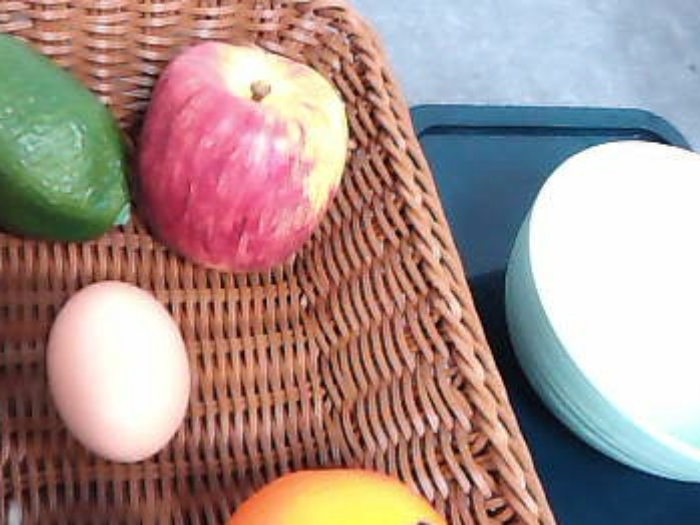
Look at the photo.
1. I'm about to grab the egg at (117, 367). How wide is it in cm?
4.4
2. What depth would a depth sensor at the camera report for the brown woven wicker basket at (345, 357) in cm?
32.8
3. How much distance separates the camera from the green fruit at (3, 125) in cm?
28.5
